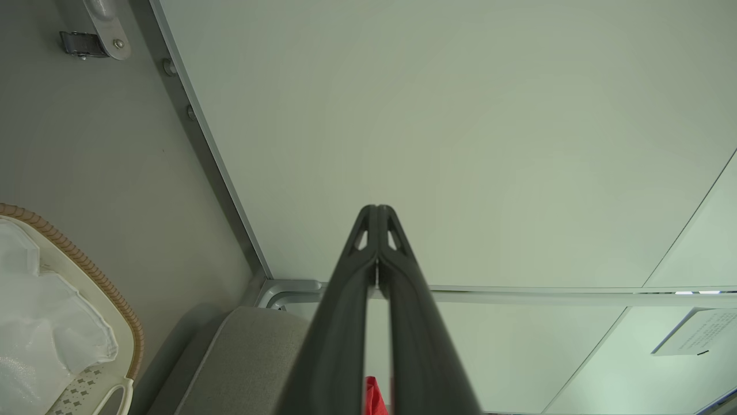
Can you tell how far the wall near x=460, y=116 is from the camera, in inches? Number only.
21.5
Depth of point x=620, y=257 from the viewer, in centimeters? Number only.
69.8
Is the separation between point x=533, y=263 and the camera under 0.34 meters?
no
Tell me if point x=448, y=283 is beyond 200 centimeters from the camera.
no
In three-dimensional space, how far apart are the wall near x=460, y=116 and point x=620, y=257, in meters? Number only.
0.587
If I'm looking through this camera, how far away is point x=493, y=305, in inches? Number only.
32.8
